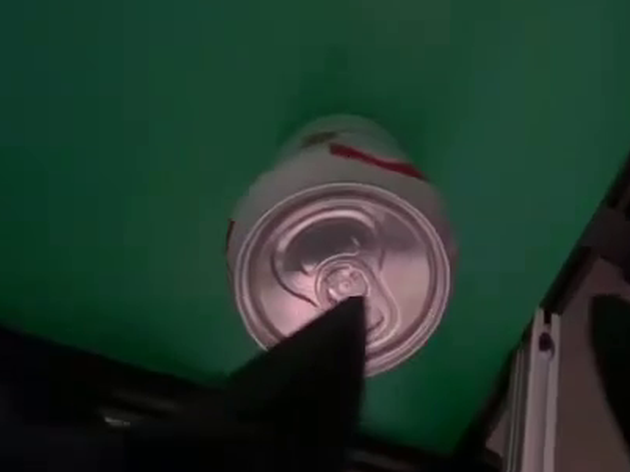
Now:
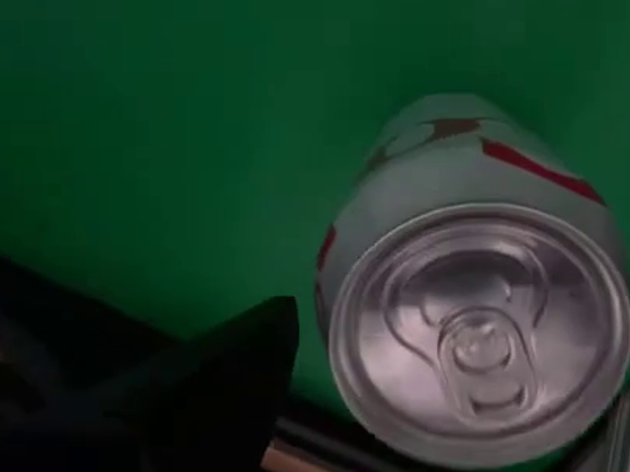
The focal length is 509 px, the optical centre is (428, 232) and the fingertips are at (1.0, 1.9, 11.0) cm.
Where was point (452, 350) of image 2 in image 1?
[325, 290]
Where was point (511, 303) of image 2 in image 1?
[362, 253]
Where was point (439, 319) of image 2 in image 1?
[313, 269]
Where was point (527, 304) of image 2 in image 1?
[373, 253]
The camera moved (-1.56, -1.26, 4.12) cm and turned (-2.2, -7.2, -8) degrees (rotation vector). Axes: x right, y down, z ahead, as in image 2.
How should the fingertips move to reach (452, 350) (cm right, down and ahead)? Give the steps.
In image 1: (325, 290)
Lens distortion: small
Corrected for the turn = (325, 290) rotated by (2.2, 7.2, 8) degrees = (385, 259)
Parallax in y = 259 - 350 = -91 px
Pixels from centre = 259 - 232 = 27 px
Depth = (focal length * move down - pixels from centre * move ahead) / parallax = (509 * (-1.26) - 27 * 4.12) / (-91) = (-641.34 - 111.24) / (-91) = -752.58 / (-91) = 8.3 cm
Right of the camera = (x - centre x) * depth / focal length = (452 - 428) * 8.3 / 509 = 0.4 cm
Down from the camera = (y - centre y) * depth / focal length = (350 - 232) * 8.3 / 509 = 1.9 cm
Offset = (right, down, depth) - fingertips = (0.4, 1.9, 8.3) - (1.0, 1.9, 11.0) = (-0.6, 0.0, -2.7) cm
Between the fingers? maybe
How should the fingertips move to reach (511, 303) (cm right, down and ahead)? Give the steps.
In image 1: (362, 253)
Lens distortion: small
Corrected for the turn = (362, 253) rotated by (2.2, 7.2, 8) degrees = (425, 229)
Parallax in x = 425 - 511 = -86 px
Pixels from centre = 425 - 428 = -3 px
Depth = (focal length * move right - pixels from centre * move ahead) / parallax = (509 * (-1.56) - (-3) * 4.12) / (-86) = (-794.04 - (-12.36)) / (-86) = -781.68 / (-86) = 9.1 cm
Right of the camera = (x - centre x) * depth / focal length = (511 - 428) * 9.1 / 509 = 1.5 cm
Down from the camera = (y - centre y) * depth / focal length = (303 - 232) * 9.1 / 509 = 1.3 cm
Offset = (right, down, depth) - fingertips = (1.5, 1.3, 9.1) - (1.0, 1.9, 11.0) = (0.5, -0.6, -1.9) cm
Between the fingers? maybe
